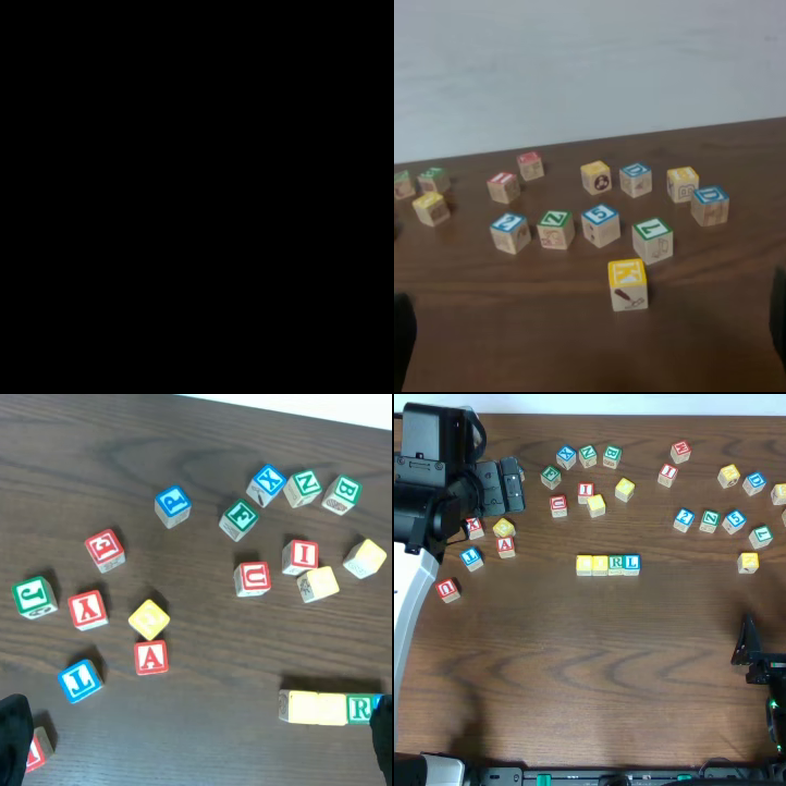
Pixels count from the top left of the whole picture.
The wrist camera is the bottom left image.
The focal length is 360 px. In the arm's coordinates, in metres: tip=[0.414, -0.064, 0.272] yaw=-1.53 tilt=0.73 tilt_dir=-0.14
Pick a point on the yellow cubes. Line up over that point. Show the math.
Yellow cubes: at (315, 708)
Where the gripper would land: (154, 693)
Gap right in the picture ≈ 0.157 m
Gap up in the picture ≈ -0.014 m
Picture right, in the arm's axes = (cos(yaw), sin(yaw)) = (cos(-1.53), sin(-1.53)) = (0.041, -0.999)
Picture up, in the arm's axes = (-sin(yaw), cos(yaw)) = (0.999, 0.041)
Move = gap right × picture right + gap up × picture up = 0.157 × (0.041, -0.999) + (-0.014) × (0.999, 0.041) = (-0.008, -0.157) m
New position = tip + move = (0.414, -0.064) + (-0.008, -0.157) = (0.406, -0.221) m
Length of the move = √((-0.008)² + (-0.157)²) = 0.157 m
Lined up to begin with (within 0.02 m)? 0.157 ≥ 0.02, so no
